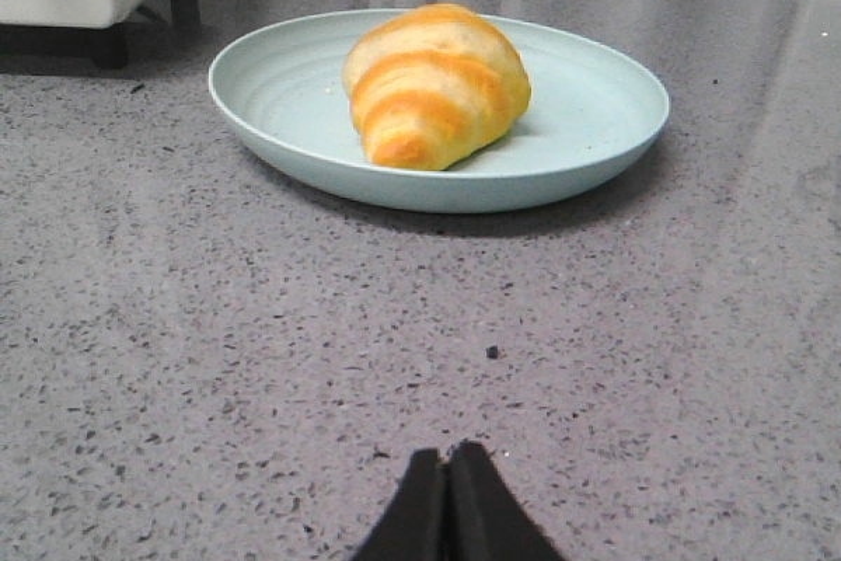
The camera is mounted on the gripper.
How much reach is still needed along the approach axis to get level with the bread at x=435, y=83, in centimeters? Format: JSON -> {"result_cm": 19.2}
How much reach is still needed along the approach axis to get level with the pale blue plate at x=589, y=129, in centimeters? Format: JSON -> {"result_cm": 23.8}
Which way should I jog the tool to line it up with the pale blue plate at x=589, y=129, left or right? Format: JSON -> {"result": "right"}
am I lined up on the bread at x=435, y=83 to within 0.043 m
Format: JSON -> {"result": false}
